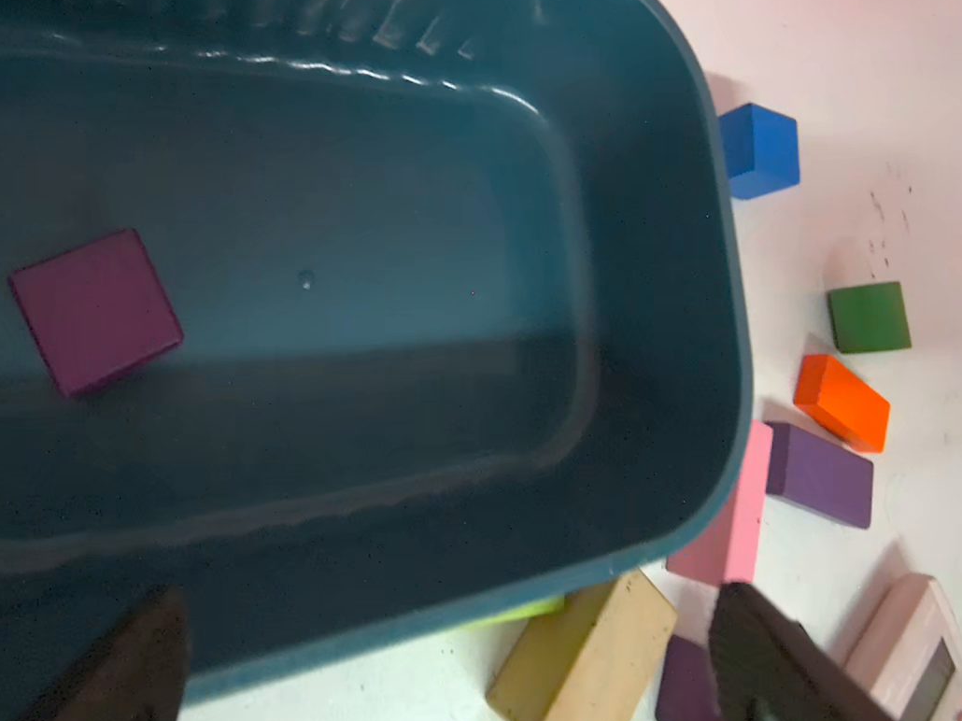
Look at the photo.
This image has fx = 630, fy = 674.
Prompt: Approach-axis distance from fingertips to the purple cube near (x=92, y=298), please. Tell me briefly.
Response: About 6.5 centimeters.

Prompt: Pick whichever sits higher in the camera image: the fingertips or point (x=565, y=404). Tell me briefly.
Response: Point (x=565, y=404) is higher in the camera image.

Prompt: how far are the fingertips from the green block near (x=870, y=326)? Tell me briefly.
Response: 28.7 centimeters.

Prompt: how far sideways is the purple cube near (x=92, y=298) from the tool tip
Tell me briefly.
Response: My estimate is 8.3 centimeters left.

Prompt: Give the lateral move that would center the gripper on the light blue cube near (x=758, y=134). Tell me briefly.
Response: I'd say 13.4 centimeters right.

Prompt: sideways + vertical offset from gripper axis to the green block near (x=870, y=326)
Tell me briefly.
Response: Move the gripper 20.1 centimeters right and 7.0 centimeters down.

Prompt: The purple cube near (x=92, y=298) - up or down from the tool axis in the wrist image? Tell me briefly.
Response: Go up.

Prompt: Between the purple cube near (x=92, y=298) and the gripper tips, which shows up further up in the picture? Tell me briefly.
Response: In the picture, the purple cube near (x=92, y=298) appears further up.

